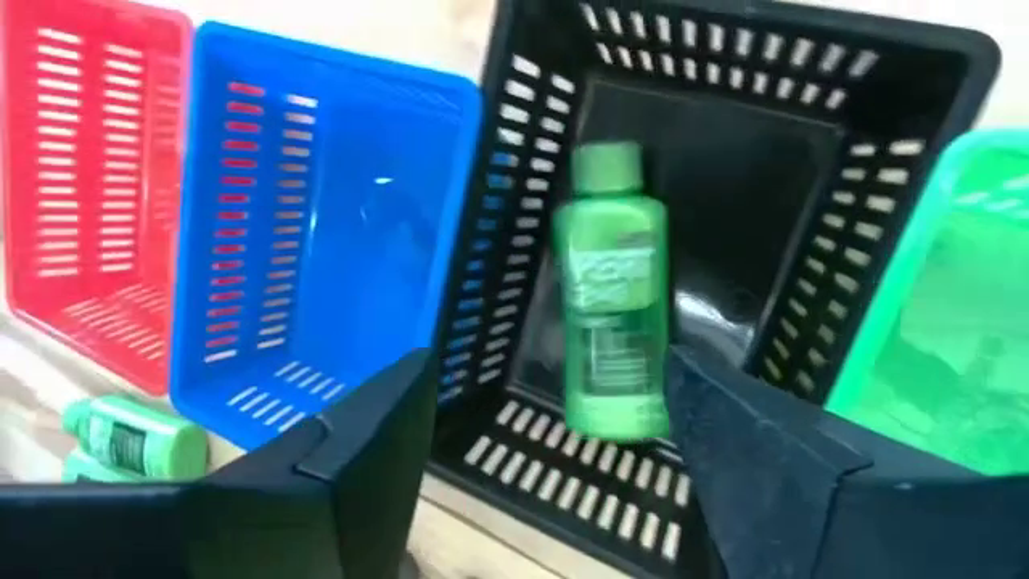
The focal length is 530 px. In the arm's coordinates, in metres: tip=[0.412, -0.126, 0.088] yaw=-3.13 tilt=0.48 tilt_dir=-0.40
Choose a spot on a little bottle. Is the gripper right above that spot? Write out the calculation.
Little bottle: at (611, 290)
Spot straight below the gripper: (637, 314)
Offset right in the image ≈ -0.009 m
Offset up in the image ≈ 0.008 m
Image right, in the arm's axes = (cos(yaw), sin(yaw)) = (cos(-3.13), sin(-3.13)) = (-1.000, -0.012)
Image up, in the arm's axes = (-sin(yaw), cos(yaw)) = (0.012, -1.000)
Move = offset right × image right + offset up × image up = -0.009 × (-1.000, -0.012) + 0.008 × (0.012, -1.000) = (0.009, -0.008) m
Goal = tip + move = (0.412, -0.126) + (0.009, -0.008) = (0.421, -0.134) m
Distance to move = √(0.009² + (-0.008)²) = 0.012 m
Lined up (within 0.02 m)? 0.012 < 0.02, so yes
